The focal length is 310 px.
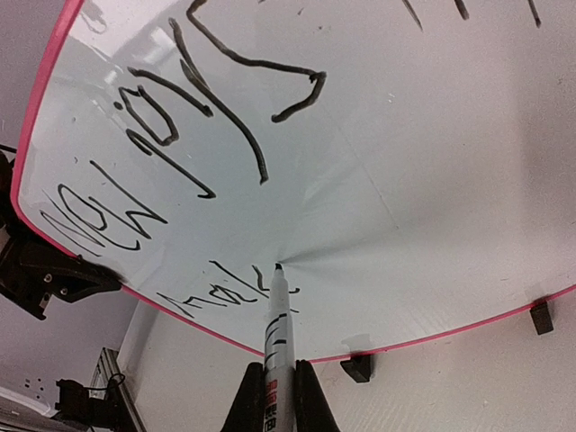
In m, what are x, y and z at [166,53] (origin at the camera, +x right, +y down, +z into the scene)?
(-0.033, -0.048, 0.077)

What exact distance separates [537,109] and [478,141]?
0.025 m

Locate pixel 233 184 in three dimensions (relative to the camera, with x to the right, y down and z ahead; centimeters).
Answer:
(-1.8, -1.2, 11.5)

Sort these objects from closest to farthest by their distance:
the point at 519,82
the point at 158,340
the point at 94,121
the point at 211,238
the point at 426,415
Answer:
the point at 519,82
the point at 94,121
the point at 211,238
the point at 426,415
the point at 158,340

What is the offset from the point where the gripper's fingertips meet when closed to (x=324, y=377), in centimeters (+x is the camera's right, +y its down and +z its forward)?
(4.0, 10.6, 18.1)

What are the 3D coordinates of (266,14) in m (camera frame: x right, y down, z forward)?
(-0.004, -0.052, 0.067)

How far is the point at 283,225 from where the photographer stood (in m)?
0.129

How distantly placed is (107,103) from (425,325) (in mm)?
222

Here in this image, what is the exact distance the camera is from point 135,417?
0.468 m

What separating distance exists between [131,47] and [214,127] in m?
0.038

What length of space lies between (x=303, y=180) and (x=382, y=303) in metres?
0.103

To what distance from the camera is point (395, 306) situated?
6.79 inches

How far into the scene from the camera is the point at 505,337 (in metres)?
0.180

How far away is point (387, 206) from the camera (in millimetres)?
113

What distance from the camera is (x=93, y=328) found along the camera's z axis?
24.27 inches

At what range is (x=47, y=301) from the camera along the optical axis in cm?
20.7

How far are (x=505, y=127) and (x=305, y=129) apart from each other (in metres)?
0.066

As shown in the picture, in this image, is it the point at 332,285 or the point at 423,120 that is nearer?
the point at 423,120

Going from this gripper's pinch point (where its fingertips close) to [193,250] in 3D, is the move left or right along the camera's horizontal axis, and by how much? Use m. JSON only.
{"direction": "left", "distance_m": 0.046}

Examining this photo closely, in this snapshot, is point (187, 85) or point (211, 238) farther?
point (211, 238)

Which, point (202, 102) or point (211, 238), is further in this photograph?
point (211, 238)

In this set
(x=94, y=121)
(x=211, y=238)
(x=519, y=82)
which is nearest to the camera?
(x=519, y=82)

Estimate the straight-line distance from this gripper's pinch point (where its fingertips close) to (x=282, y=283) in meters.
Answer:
0.046

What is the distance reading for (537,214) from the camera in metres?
0.104

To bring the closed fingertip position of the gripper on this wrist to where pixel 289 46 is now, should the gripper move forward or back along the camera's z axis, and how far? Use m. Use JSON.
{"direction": "back", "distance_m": 0.020}

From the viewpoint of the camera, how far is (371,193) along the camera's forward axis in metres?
0.109
